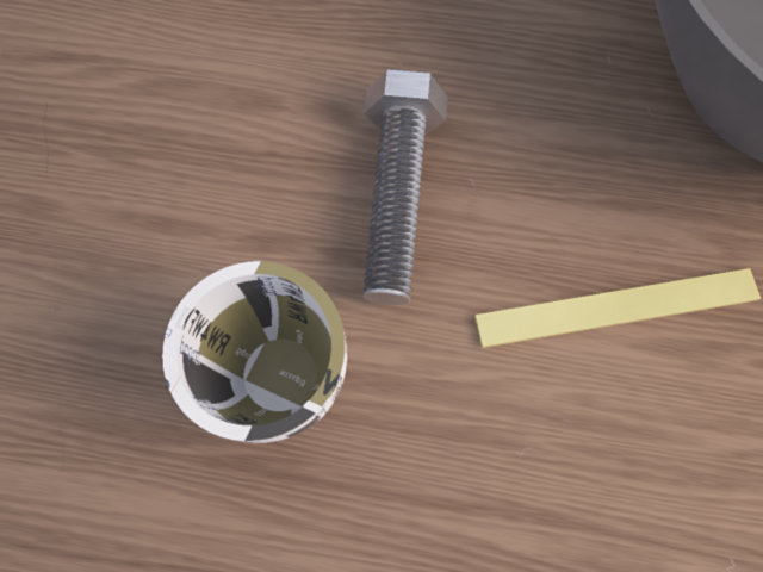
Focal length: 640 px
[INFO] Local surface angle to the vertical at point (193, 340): 2°
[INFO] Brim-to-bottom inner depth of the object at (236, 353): 5.6 cm
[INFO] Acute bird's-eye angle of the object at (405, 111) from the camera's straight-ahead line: 5°
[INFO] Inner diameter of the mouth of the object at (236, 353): 5.0 cm
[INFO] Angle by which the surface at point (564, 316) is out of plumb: 90°
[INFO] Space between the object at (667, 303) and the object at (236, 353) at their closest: 6.0 cm
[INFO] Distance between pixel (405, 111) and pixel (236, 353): 12.2 cm
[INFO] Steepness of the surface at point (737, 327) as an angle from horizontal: 0°
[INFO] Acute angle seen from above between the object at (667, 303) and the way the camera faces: 79°
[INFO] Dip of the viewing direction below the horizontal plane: 73°
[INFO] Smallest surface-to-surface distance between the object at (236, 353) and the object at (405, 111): 1.9 cm
